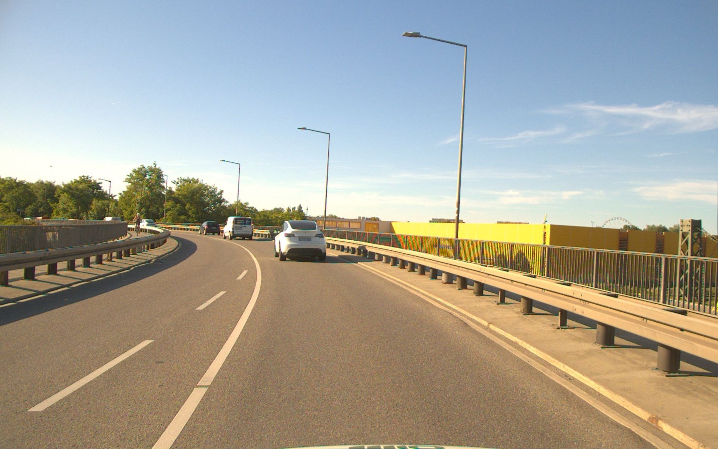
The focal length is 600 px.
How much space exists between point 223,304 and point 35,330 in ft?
11.7

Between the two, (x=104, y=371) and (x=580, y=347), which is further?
(x=580, y=347)

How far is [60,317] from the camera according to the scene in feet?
31.4

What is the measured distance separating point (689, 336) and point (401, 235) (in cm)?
2612

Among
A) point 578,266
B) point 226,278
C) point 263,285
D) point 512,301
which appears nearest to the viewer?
point 512,301

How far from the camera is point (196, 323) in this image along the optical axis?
908cm

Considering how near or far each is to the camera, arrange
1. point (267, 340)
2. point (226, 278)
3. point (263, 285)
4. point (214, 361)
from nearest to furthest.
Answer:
1. point (214, 361)
2. point (267, 340)
3. point (263, 285)
4. point (226, 278)

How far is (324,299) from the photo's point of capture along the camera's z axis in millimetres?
12203

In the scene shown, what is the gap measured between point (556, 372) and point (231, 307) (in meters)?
6.34

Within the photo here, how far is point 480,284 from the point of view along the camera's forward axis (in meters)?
12.6

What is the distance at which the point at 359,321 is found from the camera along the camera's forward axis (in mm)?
9403

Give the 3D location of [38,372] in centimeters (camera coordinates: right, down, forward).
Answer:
(-325, 144, 601)

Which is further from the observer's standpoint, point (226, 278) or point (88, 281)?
point (226, 278)

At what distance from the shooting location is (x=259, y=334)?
320 inches

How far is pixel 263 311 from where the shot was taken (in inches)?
409

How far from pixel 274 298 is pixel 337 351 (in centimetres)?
534

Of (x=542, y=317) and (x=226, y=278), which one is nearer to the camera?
(x=542, y=317)

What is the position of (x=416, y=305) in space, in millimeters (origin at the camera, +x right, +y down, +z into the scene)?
(983, 1522, 11425)

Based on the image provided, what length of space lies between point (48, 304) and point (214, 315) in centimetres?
366

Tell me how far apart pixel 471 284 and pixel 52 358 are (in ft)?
32.2

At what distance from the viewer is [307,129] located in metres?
48.8

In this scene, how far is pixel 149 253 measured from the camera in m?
26.4

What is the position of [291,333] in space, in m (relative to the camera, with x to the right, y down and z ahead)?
(-1.01, 1.47, 8.29)
